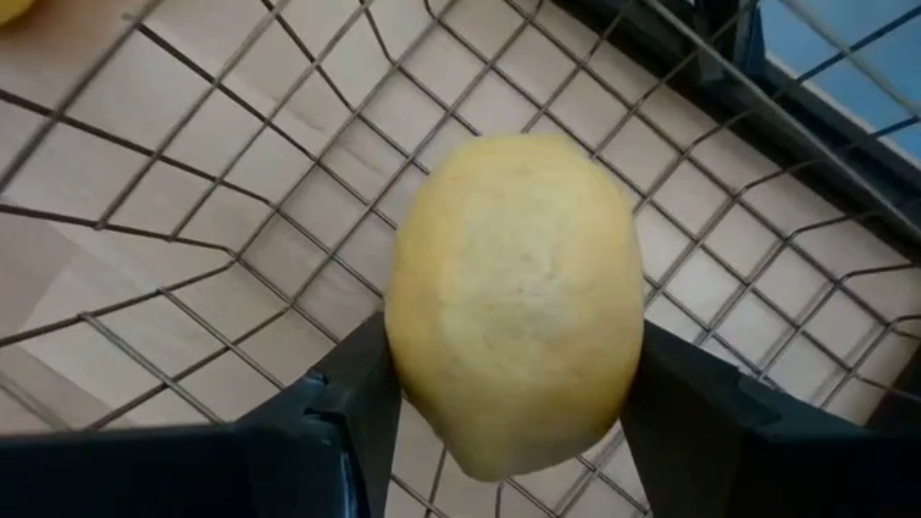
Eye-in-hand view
<question>The pale yellow fruit located at [513, 310] — how wide is it in reality?</question>
<answer>4.7 cm</answer>
<question>If I'm looking through this camera, how far away is the pale yellow fruit located at [513, 310]?</question>
<answer>7.5 cm</answer>
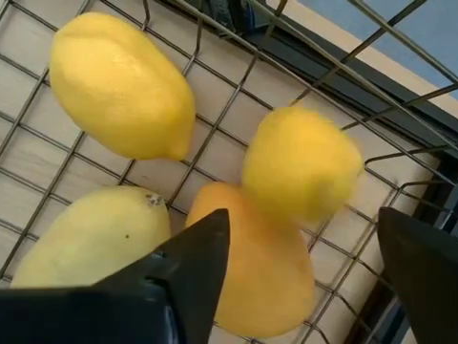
<question>The bumpy yellow lemon located at [123, 94] — how wide is it in reality?</question>
<answer>4.4 cm</answer>
<question>If I'm looking through this camera, how far away is the bumpy yellow lemon located at [123, 94]?</question>
<answer>11.7 cm</answer>
